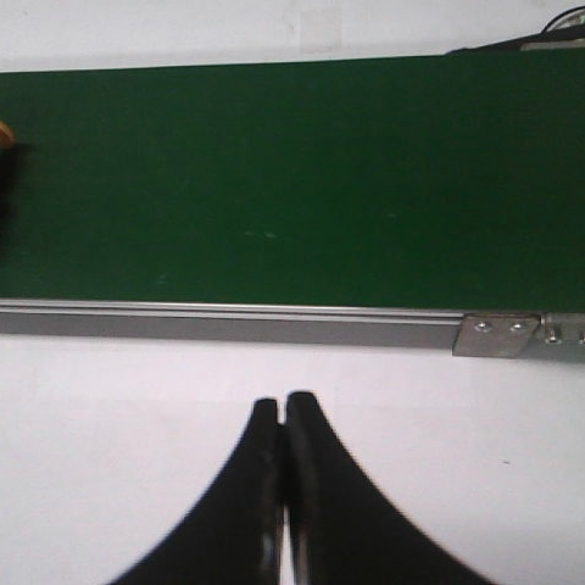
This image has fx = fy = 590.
the metal bracket at (485, 335) L/R of the gripper - Right.
forward distance from the fingertips along the gripper's axis to the metal bracket at (485, 335) - 16.7 cm.
